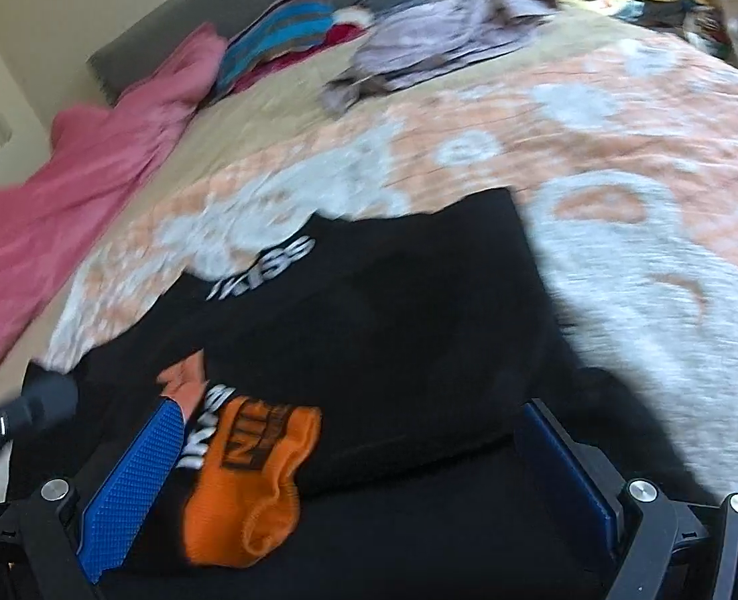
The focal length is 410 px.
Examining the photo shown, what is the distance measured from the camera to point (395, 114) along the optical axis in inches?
20.84

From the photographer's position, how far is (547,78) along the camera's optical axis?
0.449 m

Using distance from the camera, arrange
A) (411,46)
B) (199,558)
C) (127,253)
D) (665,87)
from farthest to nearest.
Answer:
(411,46) > (127,253) > (665,87) > (199,558)

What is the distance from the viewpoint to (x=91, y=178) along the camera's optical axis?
0.835m

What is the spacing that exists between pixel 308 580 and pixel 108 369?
0.889 feet

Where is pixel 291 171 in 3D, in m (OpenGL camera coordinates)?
(-0.101, 0.168, -0.511)

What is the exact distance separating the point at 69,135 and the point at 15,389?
1213 mm

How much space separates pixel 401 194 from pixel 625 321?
23.5cm

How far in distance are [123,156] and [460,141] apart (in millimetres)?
994

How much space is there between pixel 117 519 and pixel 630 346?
21.9 centimetres

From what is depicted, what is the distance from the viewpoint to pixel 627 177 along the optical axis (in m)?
0.260

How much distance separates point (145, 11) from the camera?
5.461 feet

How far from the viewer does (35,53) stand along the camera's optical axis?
1707 mm

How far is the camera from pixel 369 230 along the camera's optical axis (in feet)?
1.035

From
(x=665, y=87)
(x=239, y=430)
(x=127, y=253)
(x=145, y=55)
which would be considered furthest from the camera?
(x=145, y=55)

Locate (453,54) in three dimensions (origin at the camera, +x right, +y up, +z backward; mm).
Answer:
(156, 434, -628)

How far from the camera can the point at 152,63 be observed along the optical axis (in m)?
1.734

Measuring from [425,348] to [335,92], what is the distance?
66.9 cm

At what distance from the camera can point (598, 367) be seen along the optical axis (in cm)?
17.0

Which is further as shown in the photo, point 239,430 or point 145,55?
point 145,55

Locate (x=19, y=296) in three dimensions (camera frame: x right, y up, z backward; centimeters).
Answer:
(-68.9, 0.0, -59.5)

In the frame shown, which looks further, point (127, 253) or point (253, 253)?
point (127, 253)

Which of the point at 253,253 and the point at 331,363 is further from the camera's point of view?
the point at 253,253
